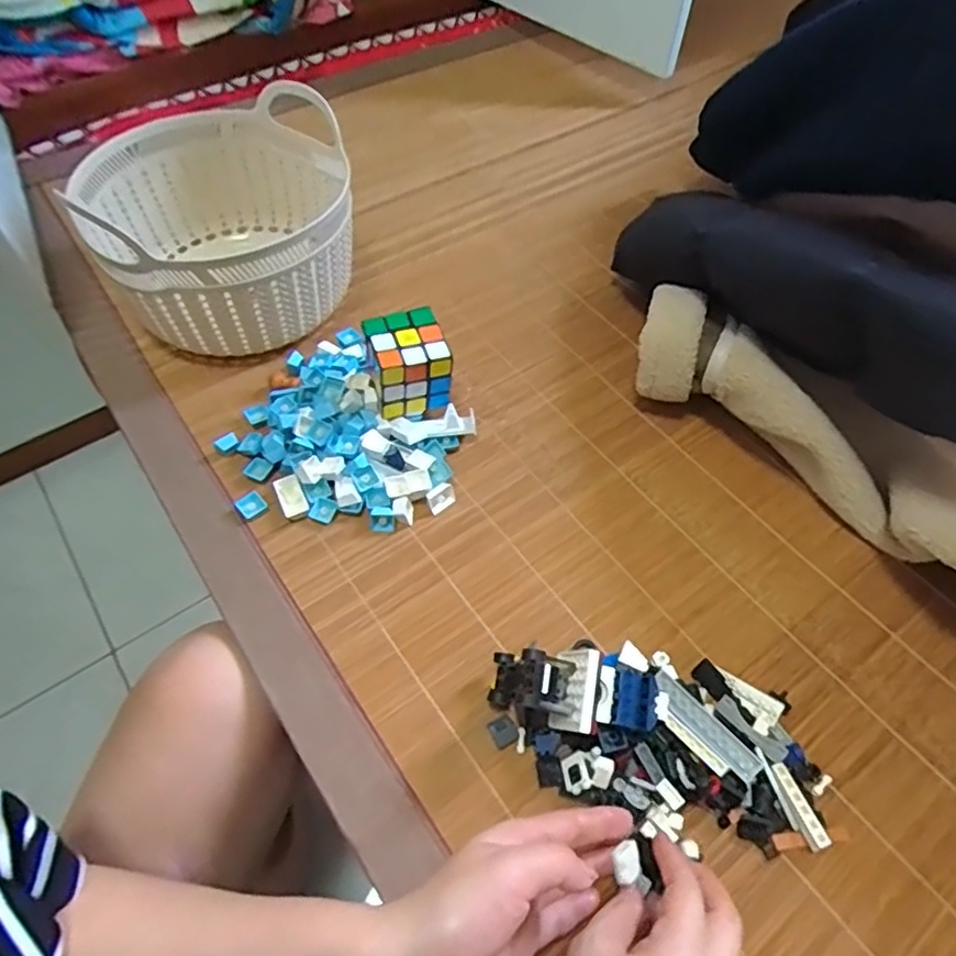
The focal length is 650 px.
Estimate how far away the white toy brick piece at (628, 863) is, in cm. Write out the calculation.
Endpoints: (624, 840), (630, 886)
True span ≈ 2.6 cm
Span in the image = √((630 - 624)² + (886 - 840)²) = 46 px
Depth = focal length · true span / span in the image = 650 · 2.6 / 46 = 36.7 cm
